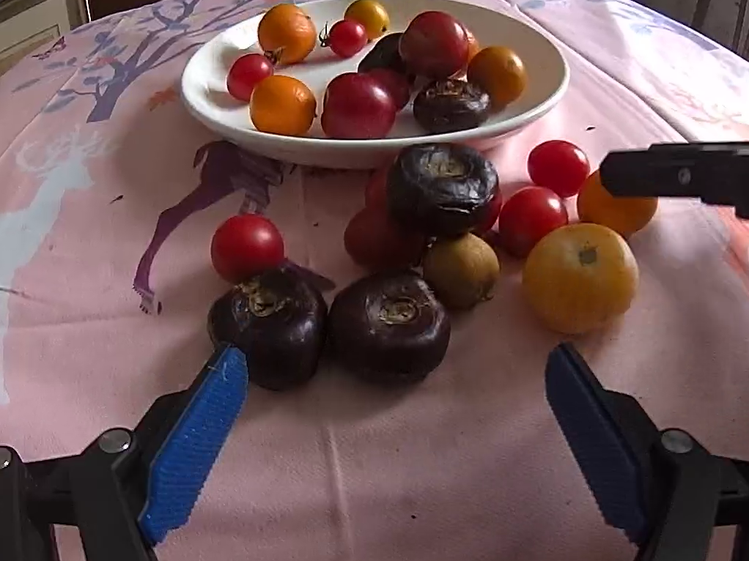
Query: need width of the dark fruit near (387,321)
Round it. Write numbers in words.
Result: Four centimetres.
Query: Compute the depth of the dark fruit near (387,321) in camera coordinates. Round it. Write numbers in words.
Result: Fourteen centimetres.
